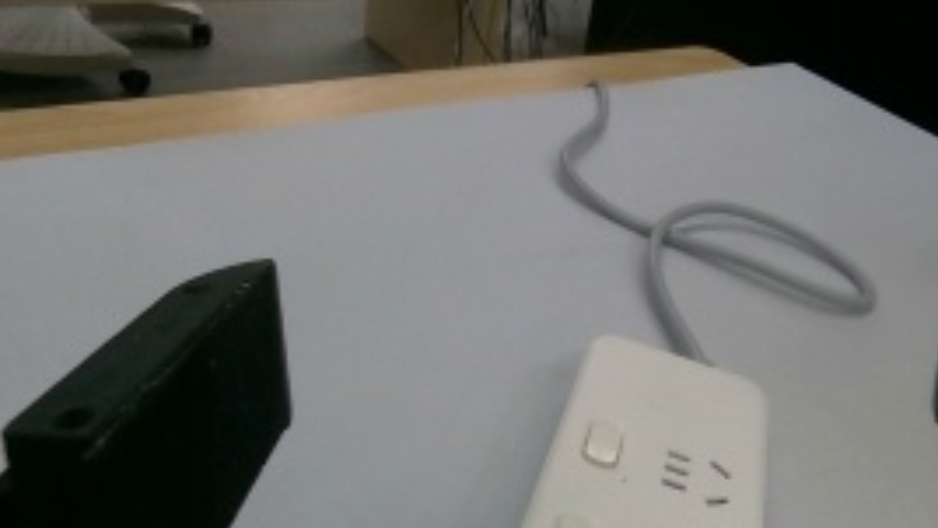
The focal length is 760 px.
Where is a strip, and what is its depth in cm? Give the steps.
Location: (645, 526)
Edge pixels: (528, 501), (759, 509)
Size in pixels = √((759 − 528)² + (509 − 501)²) = 231 px
Actual size ≈ 7.4 cm
Depth = focal length × actual size ÷ size in pixels = 760 × 7.4 ÷ 231 = 24.3 cm
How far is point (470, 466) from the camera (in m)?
0.27
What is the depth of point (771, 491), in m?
0.29
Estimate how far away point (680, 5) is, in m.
1.42
